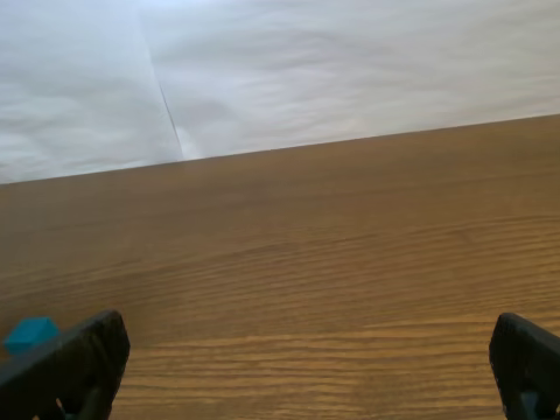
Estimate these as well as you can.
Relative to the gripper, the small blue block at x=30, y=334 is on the left.
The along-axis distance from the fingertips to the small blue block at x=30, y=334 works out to 0.154 m.
